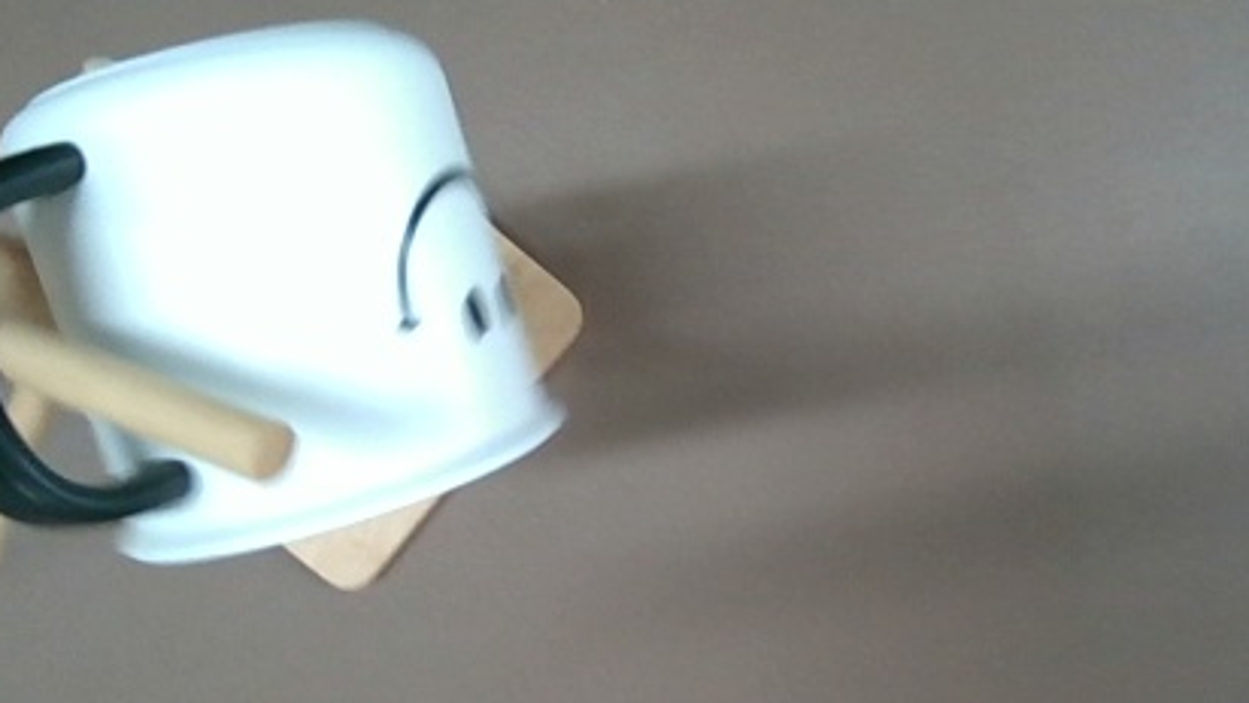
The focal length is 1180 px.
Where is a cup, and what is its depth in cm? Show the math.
Position in the image: (250, 210)
Opposite edges: (116, 66), (279, 541)
Apparent size = √((279 − 116)² + (541 − 66)²) = 502 px
Actual size ≈ 8.9 cm
Distance = focal length × actual size ÷ apparent size = 1180 × 8.9 ÷ 502 = 20.9 cm
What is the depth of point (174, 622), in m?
0.510
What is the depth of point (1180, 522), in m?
0.528
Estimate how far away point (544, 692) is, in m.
0.520
